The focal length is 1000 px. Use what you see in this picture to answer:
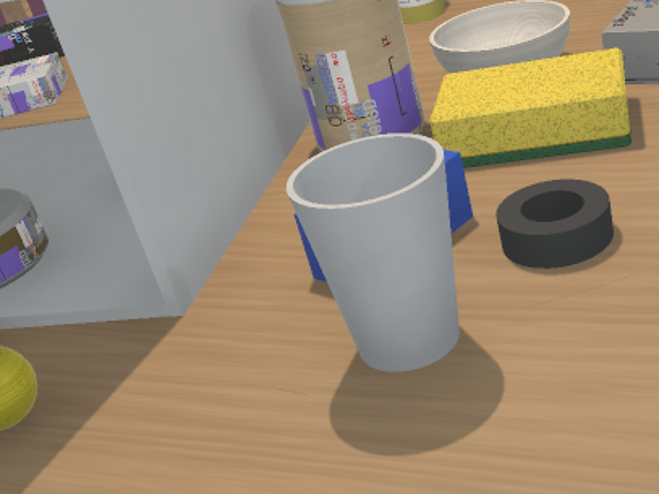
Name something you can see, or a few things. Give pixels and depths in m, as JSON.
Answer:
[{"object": "sponge", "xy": [533, 109], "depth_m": 0.570}, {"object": "box", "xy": [12, 89], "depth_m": 0.917}]

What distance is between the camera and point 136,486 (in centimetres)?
41.5

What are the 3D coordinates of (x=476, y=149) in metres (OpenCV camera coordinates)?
(0.088, -0.058, 0.590)

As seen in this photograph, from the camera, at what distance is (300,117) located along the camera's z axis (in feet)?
2.342

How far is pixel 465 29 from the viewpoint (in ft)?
2.392

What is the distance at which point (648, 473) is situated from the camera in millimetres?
344

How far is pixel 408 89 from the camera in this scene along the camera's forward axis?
637 mm

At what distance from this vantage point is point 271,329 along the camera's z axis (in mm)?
495

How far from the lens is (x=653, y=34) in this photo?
62.0cm

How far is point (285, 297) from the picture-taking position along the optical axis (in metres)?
0.519
